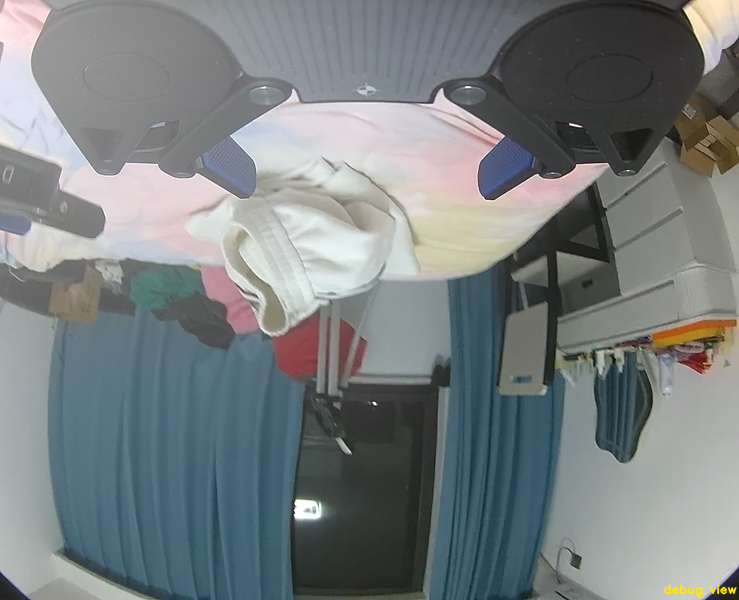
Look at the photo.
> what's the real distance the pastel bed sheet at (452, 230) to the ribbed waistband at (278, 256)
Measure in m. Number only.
0.31
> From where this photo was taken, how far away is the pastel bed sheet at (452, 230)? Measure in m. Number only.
0.60
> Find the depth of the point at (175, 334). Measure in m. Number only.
1.77
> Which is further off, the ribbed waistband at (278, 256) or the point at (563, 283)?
point at (563, 283)
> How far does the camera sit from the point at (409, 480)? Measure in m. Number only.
1.85
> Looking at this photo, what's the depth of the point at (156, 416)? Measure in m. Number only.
1.59
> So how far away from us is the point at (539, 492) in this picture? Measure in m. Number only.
1.67
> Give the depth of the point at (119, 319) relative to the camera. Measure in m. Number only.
1.71
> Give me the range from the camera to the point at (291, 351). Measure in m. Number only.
1.52
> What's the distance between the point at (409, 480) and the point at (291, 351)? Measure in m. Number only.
1.12
